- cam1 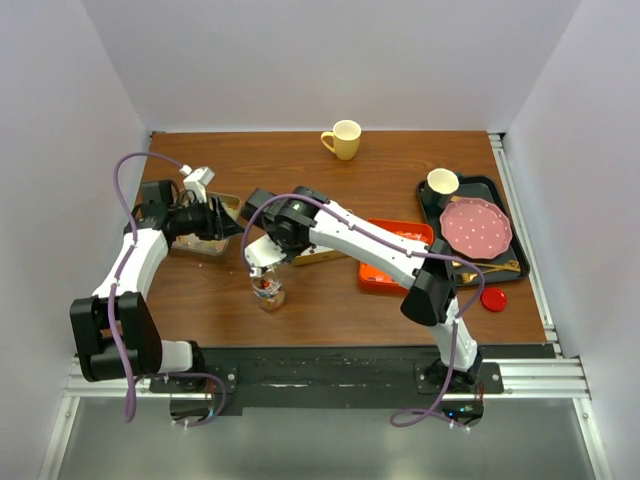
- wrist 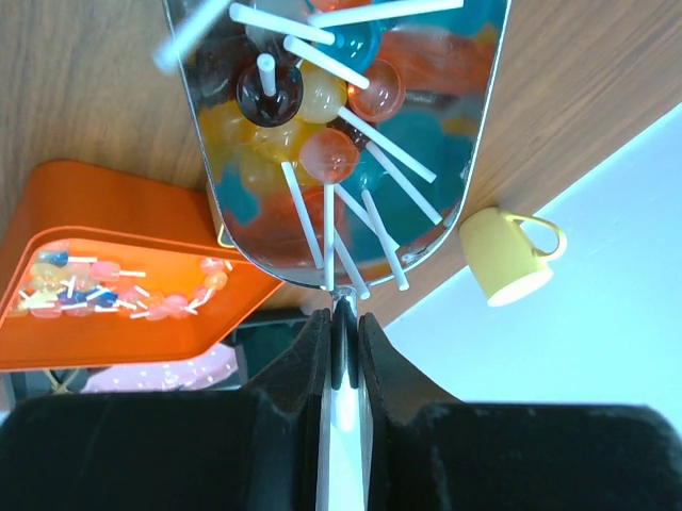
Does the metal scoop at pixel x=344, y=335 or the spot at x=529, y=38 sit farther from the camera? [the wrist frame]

the spot at x=529, y=38

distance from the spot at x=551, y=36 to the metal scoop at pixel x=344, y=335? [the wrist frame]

312 millimeters

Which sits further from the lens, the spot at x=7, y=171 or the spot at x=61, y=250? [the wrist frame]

the spot at x=61, y=250

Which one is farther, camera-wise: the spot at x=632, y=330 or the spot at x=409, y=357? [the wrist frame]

the spot at x=409, y=357

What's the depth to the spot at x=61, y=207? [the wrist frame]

237 millimeters

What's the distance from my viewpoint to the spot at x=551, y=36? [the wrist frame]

311 millimeters

